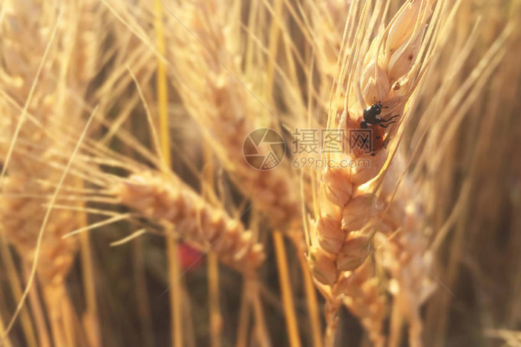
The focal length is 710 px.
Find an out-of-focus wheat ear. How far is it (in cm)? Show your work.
Pixel: (228, 105)
Opposite edges: (185, 5), (281, 227)
Size in the image = √((281 - 185)² + (227 - 5)²) = 242 px
Actual size ≈ 7.6 cm
Distance = focal length · actual size / size in the image = 710 · 7.6 / 242 = 22.3 cm
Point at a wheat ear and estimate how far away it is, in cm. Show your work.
Pixel: (191, 218)
Opposite edges: (122, 179), (263, 261)
Size in the image = √((263 - 122)² + (261 - 179)²) = 163 px
Actual size ≈ 4.9 cm
Distance = focal length · actual size / size in the image = 710 · 4.9 / 163 = 21.3 cm
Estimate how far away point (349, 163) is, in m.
0.17
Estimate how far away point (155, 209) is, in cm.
20.9
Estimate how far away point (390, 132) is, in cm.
16.1
